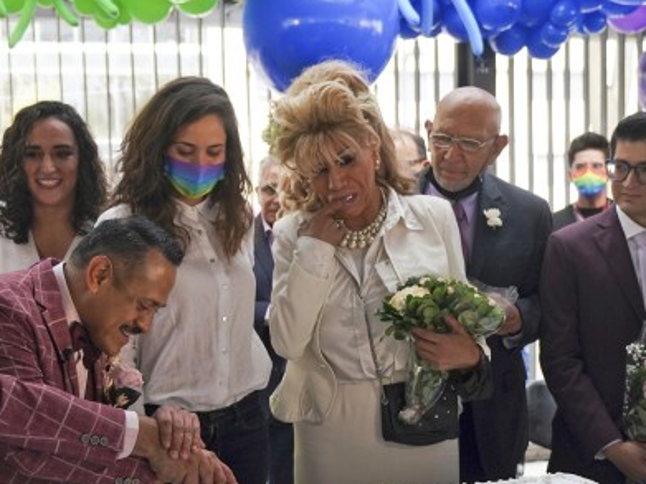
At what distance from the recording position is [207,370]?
227cm

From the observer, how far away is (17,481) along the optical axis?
5.41 ft

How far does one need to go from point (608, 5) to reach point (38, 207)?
82.8 inches

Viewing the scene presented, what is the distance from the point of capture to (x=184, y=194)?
2321 mm

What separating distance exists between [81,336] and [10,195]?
0.89m

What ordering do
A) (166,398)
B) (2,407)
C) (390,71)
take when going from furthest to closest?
(390,71)
(166,398)
(2,407)

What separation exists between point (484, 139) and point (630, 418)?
853mm

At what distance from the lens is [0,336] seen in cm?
167

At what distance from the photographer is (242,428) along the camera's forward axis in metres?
2.33

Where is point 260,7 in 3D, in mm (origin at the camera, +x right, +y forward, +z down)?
(-185, 2995, -687)

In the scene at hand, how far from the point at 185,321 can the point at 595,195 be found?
8.80 feet

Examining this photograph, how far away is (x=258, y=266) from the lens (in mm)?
3358

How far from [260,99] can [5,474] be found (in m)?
4.08

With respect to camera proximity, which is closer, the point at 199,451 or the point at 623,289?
the point at 199,451

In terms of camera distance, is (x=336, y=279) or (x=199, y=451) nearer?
(x=199, y=451)

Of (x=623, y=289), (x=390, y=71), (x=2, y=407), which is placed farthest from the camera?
(x=390, y=71)

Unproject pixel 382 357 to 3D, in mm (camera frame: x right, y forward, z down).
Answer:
(132, 2278, 258)

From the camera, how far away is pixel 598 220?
9.00 ft

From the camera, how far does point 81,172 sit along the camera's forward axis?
263 cm

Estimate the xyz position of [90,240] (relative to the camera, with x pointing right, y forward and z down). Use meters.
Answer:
(-0.41, 1.80, 0.00)

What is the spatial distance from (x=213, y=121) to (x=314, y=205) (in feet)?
0.98

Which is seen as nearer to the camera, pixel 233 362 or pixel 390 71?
pixel 233 362

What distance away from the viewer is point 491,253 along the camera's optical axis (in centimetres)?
279
